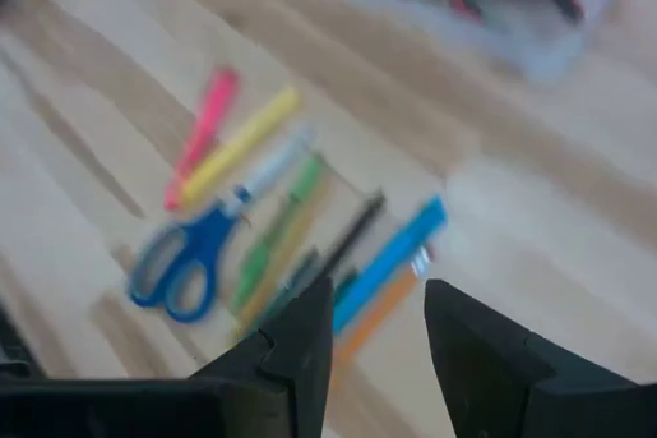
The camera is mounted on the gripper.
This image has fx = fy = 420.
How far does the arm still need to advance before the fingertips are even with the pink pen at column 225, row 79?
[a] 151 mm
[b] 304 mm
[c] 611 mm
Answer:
[b]
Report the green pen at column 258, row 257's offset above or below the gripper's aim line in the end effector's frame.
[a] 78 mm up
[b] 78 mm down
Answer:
[b]
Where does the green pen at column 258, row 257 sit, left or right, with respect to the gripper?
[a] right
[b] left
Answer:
[b]
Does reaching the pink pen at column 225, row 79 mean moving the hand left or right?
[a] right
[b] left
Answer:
[b]
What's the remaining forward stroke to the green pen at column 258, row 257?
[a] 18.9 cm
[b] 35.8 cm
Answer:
[a]
